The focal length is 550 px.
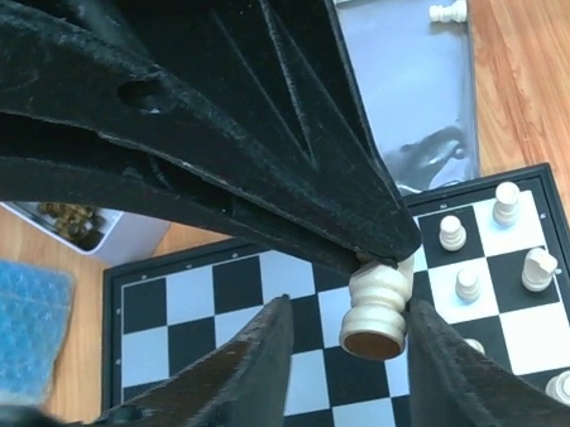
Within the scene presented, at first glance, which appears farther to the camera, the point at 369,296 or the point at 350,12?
the point at 350,12

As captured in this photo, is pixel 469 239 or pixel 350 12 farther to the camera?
pixel 350 12

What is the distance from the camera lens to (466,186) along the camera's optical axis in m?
0.336

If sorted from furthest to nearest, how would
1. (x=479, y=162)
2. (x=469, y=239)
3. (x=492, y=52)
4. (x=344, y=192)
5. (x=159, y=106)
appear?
1. (x=492, y=52)
2. (x=479, y=162)
3. (x=469, y=239)
4. (x=344, y=192)
5. (x=159, y=106)

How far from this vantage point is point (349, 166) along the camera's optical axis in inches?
5.31

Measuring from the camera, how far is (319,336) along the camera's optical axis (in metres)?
0.336

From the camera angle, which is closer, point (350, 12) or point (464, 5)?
point (464, 5)

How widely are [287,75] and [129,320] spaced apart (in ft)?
0.995

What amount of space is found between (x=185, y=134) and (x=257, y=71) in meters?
0.029

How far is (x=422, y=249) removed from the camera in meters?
0.332

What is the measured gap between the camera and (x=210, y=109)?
106 millimetres

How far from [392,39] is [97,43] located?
367mm

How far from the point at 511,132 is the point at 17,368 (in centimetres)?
37.5

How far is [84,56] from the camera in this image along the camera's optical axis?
0.291ft

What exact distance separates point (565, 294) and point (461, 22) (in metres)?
0.218

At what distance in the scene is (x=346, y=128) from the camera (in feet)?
0.462

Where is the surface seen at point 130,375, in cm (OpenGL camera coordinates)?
(-10.2, -10.9, -37.5)

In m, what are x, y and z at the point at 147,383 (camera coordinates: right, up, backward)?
(-0.090, -0.112, -0.368)

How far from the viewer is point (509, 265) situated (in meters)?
0.309

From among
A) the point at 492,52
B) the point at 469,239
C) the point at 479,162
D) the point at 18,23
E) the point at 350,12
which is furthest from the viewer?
the point at 350,12

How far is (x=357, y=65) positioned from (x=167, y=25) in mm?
327

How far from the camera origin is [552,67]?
1.203 ft

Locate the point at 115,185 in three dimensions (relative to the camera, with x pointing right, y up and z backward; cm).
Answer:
(-3.5, 0.6, -12.0)
